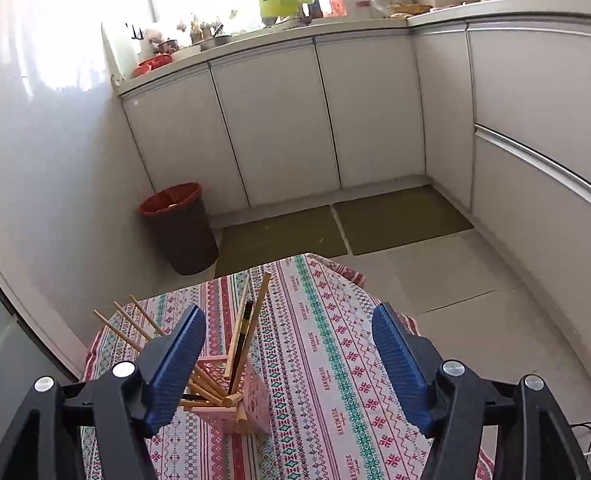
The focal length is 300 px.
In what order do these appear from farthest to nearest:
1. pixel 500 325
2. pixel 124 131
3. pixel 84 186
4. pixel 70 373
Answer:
1. pixel 124 131
2. pixel 84 186
3. pixel 500 325
4. pixel 70 373

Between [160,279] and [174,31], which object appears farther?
[174,31]

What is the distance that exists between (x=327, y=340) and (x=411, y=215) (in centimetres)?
84.6

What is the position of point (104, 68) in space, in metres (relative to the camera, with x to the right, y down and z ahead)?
(-0.738, -0.664, 0.844)

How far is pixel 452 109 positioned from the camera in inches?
33.50

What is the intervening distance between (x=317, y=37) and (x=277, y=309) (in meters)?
0.96

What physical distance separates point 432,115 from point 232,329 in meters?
1.04

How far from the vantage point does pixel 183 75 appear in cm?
95.4

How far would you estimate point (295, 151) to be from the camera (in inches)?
45.82

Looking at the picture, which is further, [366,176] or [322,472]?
[366,176]

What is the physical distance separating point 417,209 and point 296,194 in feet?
1.69

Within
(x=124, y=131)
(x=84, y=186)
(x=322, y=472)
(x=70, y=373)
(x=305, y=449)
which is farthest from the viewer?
(x=124, y=131)

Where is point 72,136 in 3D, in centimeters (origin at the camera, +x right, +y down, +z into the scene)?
(-67.5, -31.4, 68.2)

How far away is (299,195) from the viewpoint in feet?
4.20

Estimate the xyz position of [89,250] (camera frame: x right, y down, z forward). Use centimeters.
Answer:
(-59.8, 3.3, 72.1)

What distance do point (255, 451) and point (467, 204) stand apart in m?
0.99

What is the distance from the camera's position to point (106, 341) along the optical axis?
0.52 metres

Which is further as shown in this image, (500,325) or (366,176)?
(366,176)

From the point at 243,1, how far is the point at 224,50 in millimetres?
718

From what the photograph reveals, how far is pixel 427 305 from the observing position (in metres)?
0.77

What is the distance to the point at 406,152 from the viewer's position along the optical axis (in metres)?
1.19

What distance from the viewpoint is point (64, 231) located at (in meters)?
0.62

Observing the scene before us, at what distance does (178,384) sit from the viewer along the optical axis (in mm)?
81
